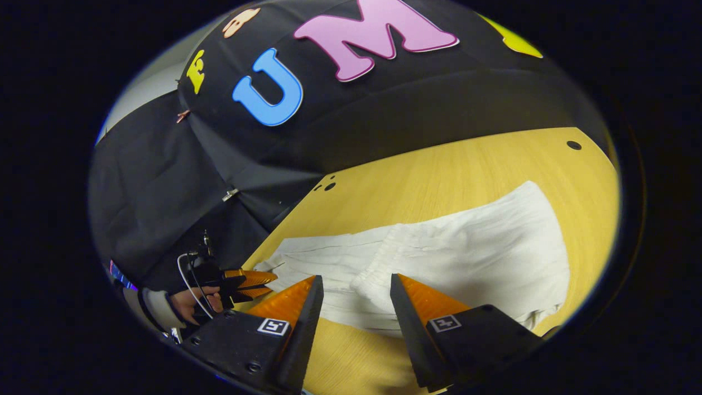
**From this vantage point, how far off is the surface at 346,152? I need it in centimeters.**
68.3cm

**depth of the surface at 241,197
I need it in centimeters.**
85.9cm

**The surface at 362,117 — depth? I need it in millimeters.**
549mm

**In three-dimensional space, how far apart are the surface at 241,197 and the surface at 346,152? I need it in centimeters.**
64.8cm

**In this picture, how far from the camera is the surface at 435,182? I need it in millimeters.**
389mm

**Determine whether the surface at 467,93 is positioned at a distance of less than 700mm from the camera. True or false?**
true

